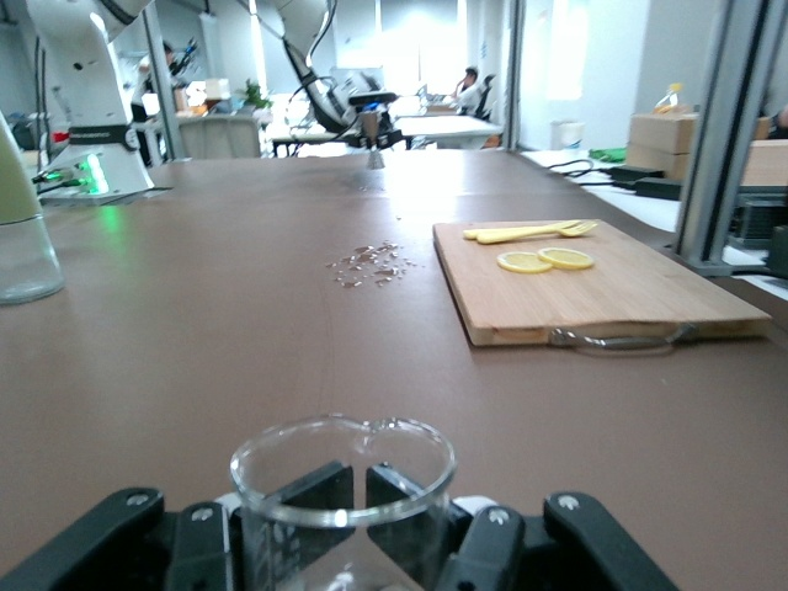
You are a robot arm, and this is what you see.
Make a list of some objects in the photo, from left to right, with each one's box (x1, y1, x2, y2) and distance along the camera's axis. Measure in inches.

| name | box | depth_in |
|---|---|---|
| wooden cutting board | [433, 222, 771, 346] | 17.1 |
| yellow fork | [463, 219, 581, 240] | 23.4 |
| yellow fork | [476, 220, 598, 244] | 23.5 |
| lemon slice | [496, 251, 553, 273] | 19.7 |
| lemon slice | [537, 247, 595, 270] | 19.6 |
| black power adapter | [603, 165, 664, 182] | 41.7 |
| cardboard box | [625, 143, 690, 180] | 39.1 |
| cardboard box | [629, 113, 698, 154] | 39.7 |
| black power adapter | [633, 177, 682, 201] | 35.5 |
| clear plastic bottle | [653, 82, 683, 115] | 53.6 |

